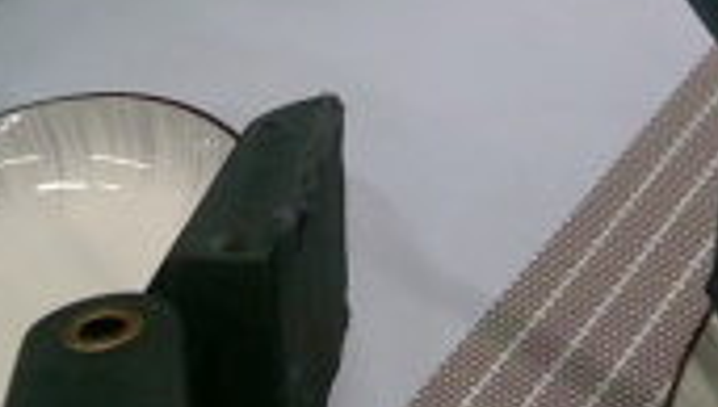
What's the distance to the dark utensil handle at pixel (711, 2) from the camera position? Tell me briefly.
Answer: It's roughly 0.136 meters from the lens.
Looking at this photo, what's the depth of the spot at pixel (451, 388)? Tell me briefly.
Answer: Roughly 0.236 meters from the viewpoint.
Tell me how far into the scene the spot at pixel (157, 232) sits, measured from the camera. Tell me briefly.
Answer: The depth is 0.282 meters.
